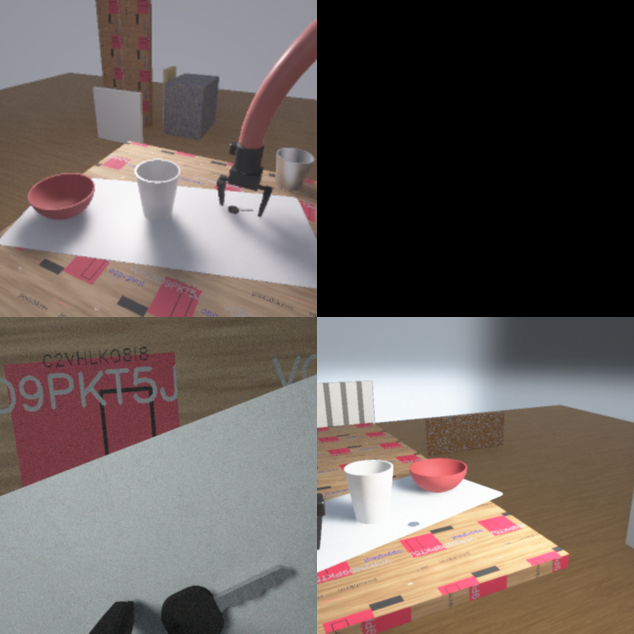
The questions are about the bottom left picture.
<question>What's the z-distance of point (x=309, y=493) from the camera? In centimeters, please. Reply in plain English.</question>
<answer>The distance between the lens and point (x=309, y=493) is 9.3 cm.</answer>
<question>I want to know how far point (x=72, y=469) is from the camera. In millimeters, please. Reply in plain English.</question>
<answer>From the viewpoint of this photo, point (x=72, y=469) is 96 mm away.</answer>
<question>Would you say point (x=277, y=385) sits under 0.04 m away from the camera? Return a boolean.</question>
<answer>False</answer>
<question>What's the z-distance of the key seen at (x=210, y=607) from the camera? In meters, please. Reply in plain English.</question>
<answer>The key seen at (x=210, y=607) lies at roughly 0.097 m from the camera.</answer>
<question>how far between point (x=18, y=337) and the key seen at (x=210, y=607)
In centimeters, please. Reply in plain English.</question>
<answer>The straight-line distance between point (x=18, y=337) and the key seen at (x=210, y=607) is 12.0 cm.</answer>
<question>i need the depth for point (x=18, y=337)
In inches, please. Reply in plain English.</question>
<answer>Seen from the camera, point (x=18, y=337) lies at a depth of 3.6 in.</answer>
